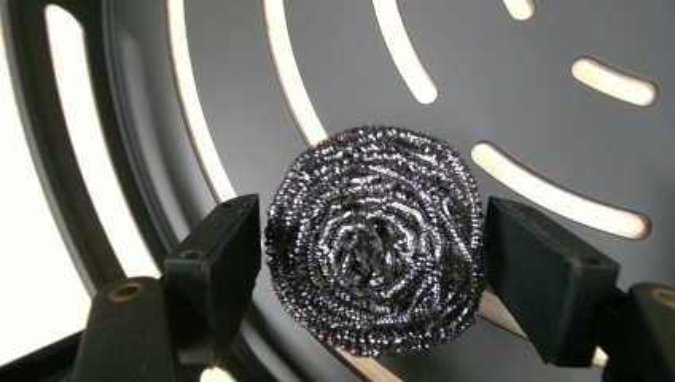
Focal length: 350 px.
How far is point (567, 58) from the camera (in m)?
0.111
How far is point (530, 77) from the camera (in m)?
0.113
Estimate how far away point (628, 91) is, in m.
0.108
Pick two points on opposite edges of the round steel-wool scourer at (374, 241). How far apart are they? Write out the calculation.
True size ≈ 5.0 cm
Opposite edges: (266, 241), (481, 241)
Size in pixels = 481 - 266 = 215 px
